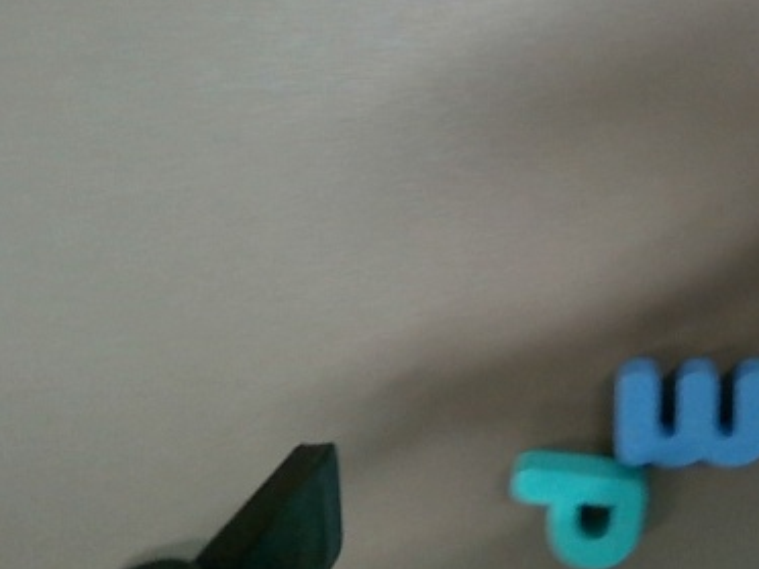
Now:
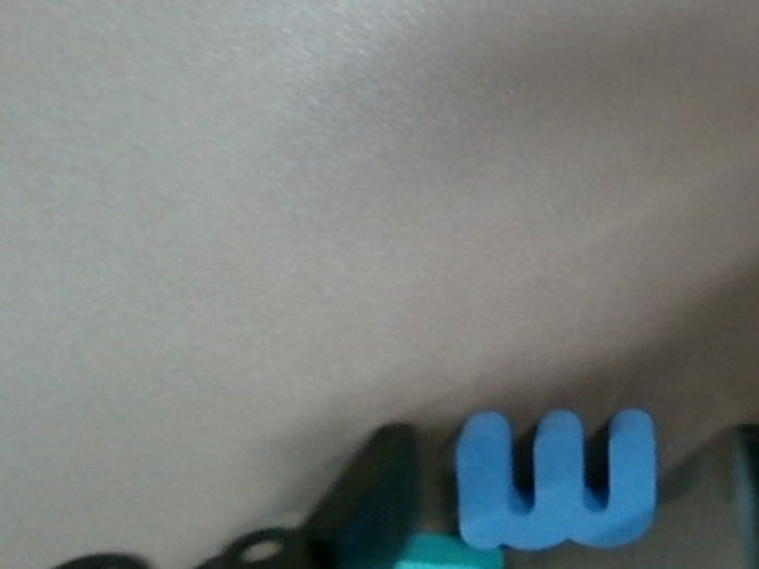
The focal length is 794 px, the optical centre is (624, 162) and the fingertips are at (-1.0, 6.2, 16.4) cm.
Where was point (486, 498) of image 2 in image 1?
[637, 425]
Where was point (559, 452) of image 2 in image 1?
[697, 391]
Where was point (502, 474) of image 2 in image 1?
[651, 407]
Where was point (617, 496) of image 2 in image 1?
[740, 426]
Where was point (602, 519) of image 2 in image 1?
[729, 444]
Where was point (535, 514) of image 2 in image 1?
[675, 439]
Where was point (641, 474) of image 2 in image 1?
out of view
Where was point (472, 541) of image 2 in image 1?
[624, 459]
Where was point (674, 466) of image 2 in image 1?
out of view
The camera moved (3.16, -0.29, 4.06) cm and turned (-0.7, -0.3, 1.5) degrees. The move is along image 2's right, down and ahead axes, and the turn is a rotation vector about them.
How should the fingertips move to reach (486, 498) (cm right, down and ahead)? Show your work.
In image 1: (637, 425)
Lens distortion: small
Corrected for the turn = (637, 425) rotated by (0.7, 0.3, -1.5) degrees = (648, 414)
Disparity in x = 648 − 486 = 162 px
Pixels from centre = 648 − 624 = 24 px
Depth = (focal length × move right − pixels from centre × move ahead) ÷ disparity = (794 × 3.16 − 24 × 4.06) ÷ 162 = (2509.04 − 97.44) ÷ 162 = 2411.6 ÷ 162 = 14.9 cm
Right of the camera = (x − centre x) × depth ÷ focal length = (486 − 624) × 14.9 ÷ 794 = -2.6 cm
Down from the camera = (y − centre y) × depth ÷ focal length = (498 − 162) × 14.9 ÷ 794 = 6.3 cm
From the fingertips = (right, down, depth) − fingertips = (-2.6, 6.3, 14.9) − (-1.0, 6.2, 16.4) = (-1.6, 0.1, -1.5) cm
Between the fingers? yes
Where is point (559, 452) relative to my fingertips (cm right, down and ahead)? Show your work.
In image 1: (697, 391)
Lens distortion: small
Corrected for the turn = (697, 391) rotated by (0.7, 0.3, -1.5) degrees = (707, 379)
Disparity in x = 707 − 559 = 148 px
Pixels from centre = 707 − 624 = 83 px
Depth = (focal length × move right − pixels from centre × move ahead) ÷ disparity = (794 × 3.16 − 83 × 4.06) ÷ 148 = (2509.04 − 336.98) ÷ 148 = 2172.06 ÷ 148 = 14.7 cm
Right of the camera = (x − centre x) × depth ÷ focal length = (559 − 624) × 14.7 ÷ 794 = -1.2 cm
Down from the camera = (y − centre y) × depth ÷ focal length = (452 − 162) × 14.7 ÷ 794 = 5.4 cm
From the fingertips = (right, down, depth) − fingertips = (-1.2, 5.4, 14.7) − (-1.0, 6.2, 16.4) = (-0.2, -0.8, -1.7) cm
Between the fingers? yes
